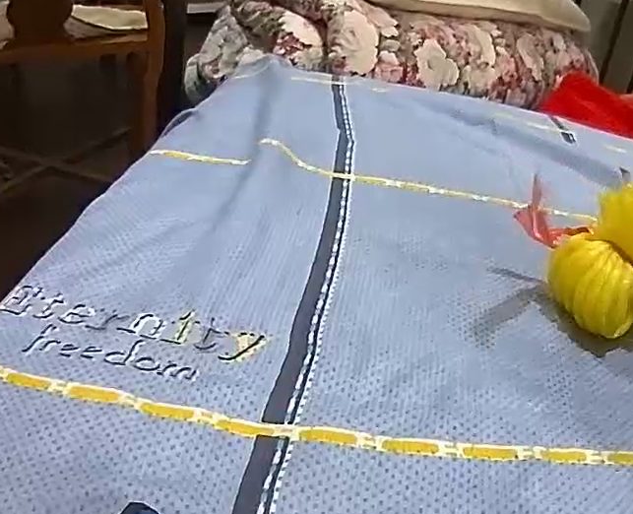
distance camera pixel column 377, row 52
Maybe 0.939 meters.
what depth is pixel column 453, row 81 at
It's roughly 1.036 meters from the lens.
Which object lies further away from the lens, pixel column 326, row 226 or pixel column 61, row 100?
That's pixel column 61, row 100.
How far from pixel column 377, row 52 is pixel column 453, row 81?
About 0.175 meters, straight-line.
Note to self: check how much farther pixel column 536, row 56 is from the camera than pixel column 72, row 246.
Around 0.951 meters, I think.
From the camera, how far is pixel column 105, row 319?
Estimated at 0.178 meters.
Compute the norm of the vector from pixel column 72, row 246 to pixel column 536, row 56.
Roughly 1.168 meters in a straight line.
